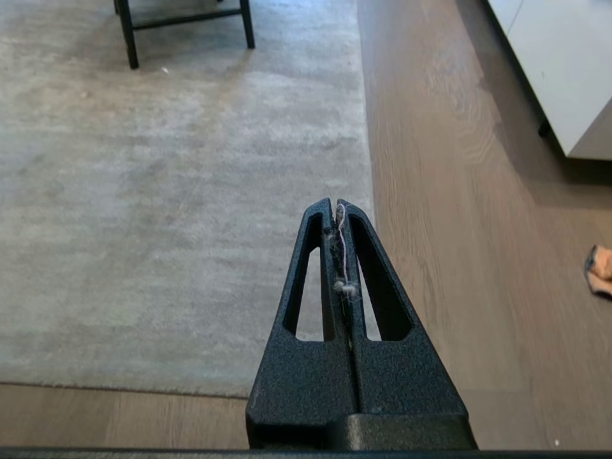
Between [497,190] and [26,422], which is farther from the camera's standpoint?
[497,190]

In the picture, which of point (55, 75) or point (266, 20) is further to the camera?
point (266, 20)

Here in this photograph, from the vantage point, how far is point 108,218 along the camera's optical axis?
95.8 centimetres

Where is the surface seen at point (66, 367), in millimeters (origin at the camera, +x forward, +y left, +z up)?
(754, 451, -260)

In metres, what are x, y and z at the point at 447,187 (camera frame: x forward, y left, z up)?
(1.096, -0.374, 0.109)

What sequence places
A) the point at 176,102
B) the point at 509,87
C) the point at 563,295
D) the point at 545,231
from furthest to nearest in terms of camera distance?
the point at 509,87
the point at 176,102
the point at 545,231
the point at 563,295

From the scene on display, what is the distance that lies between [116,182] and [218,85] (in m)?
0.473

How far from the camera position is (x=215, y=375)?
29.91 inches

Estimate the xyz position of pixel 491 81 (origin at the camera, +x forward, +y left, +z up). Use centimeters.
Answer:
(142.4, -63.7, 50.8)

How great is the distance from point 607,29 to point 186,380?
1.165 m

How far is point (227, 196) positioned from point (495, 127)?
843 millimetres

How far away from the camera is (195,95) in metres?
1.256

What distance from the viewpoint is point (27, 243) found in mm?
901

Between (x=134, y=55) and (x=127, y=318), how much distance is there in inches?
35.23

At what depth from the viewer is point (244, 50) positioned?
1.430 metres

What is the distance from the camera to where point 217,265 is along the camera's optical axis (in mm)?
904

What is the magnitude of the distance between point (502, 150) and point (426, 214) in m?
0.371

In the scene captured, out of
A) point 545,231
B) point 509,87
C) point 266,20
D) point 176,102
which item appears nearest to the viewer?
point 545,231

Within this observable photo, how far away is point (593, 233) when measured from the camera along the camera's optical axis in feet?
3.395

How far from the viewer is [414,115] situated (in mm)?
1276

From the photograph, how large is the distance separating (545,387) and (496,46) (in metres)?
1.296

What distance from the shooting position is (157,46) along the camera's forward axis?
140.6cm

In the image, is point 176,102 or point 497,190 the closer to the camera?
point 497,190
